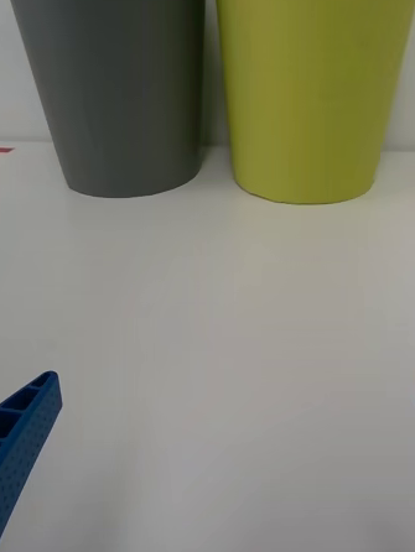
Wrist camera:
Let me know the depth of the gray bin located at (110, 67). Measure in meters. -> 0.434
Going by depth from the camera, is point (231, 548) the nearer one relative to the green bin located at (311, 67)? -> yes
So which is further, point (255, 230) or point (159, 336)? -> point (255, 230)
